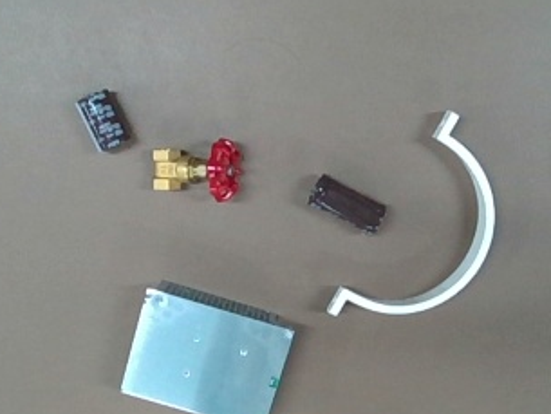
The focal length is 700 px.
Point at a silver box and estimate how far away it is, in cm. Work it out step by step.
Pixel: (208, 355)
Opposite edges: (135, 334), (281, 377)
Span in the image = √((281 - 135)² + (377 - 334)²) = 152 px
Physical span ≈ 13.0 cm
Depth = focal length · physical span / span in the image = 700 · 13.0 / 152 = 59.9 cm
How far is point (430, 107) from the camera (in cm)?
59.6
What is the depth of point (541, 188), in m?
0.606
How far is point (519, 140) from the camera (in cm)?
59.9
